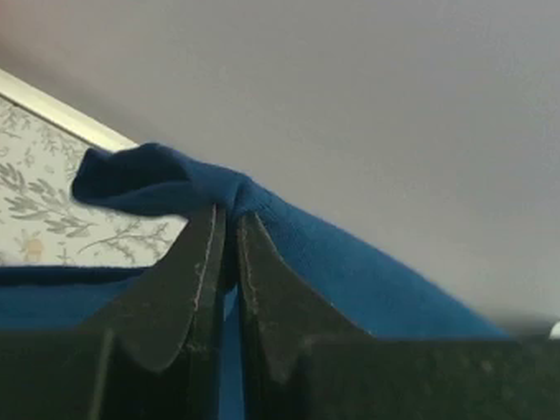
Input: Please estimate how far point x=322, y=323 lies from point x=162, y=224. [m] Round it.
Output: 0.48
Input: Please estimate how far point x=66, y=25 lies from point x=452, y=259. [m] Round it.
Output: 0.43
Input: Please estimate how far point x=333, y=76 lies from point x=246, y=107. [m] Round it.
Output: 0.08
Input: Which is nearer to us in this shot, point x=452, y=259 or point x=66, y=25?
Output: point x=66, y=25
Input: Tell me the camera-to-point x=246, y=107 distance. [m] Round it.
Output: 0.49
